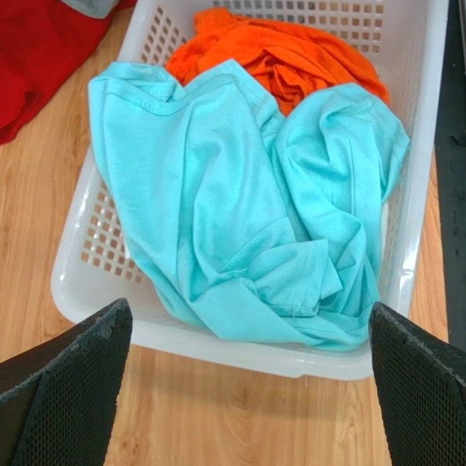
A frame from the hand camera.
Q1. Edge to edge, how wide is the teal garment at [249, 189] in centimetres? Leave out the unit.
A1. 22.2

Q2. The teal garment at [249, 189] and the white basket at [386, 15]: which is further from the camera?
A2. white basket

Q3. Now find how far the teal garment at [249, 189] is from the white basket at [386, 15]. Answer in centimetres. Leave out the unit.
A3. 22.5

